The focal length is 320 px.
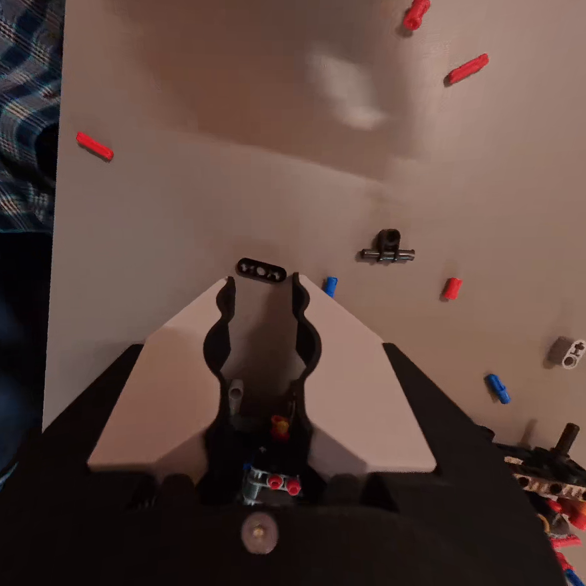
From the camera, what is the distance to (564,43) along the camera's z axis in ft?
0.495

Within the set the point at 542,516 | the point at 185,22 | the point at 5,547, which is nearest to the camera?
the point at 5,547

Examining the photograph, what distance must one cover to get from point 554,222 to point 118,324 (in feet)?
0.699

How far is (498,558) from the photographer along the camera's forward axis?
5.1cm

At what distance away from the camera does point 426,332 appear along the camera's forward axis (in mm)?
167

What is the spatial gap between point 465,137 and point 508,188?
31mm

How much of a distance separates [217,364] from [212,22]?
0.139 metres

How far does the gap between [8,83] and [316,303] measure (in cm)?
17.1

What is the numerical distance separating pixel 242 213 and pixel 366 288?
0.228 ft

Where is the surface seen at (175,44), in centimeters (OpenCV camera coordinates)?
(-5.0, -10.3, 13.7)

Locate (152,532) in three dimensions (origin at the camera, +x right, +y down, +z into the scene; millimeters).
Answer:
(-22, 37, 45)

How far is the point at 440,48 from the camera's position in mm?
147

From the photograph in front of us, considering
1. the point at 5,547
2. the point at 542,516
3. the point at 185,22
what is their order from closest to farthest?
the point at 5,547 → the point at 185,22 → the point at 542,516

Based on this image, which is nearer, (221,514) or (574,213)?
(221,514)

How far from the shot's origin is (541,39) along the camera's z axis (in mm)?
150

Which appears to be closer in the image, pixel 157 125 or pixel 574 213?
pixel 157 125

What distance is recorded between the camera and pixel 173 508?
0.160 ft

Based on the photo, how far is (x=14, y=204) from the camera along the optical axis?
0.149 meters

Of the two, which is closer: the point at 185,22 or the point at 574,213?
the point at 185,22

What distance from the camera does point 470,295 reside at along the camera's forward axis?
166mm

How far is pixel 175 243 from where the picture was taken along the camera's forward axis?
0.149 metres

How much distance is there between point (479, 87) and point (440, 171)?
36 millimetres

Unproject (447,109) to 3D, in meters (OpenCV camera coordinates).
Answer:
(0.065, -0.078, 0.151)
